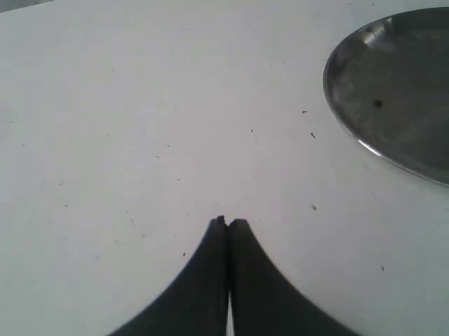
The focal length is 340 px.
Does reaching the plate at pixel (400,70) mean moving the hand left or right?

Right

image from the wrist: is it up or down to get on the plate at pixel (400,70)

Up

